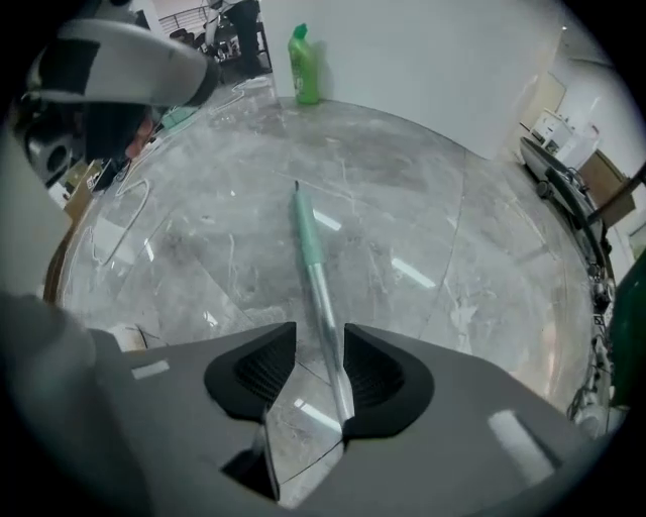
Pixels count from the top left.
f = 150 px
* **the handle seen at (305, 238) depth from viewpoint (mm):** 152
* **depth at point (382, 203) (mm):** 172
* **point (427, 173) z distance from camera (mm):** 194
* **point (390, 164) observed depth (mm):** 201
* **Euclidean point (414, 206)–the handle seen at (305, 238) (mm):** 142
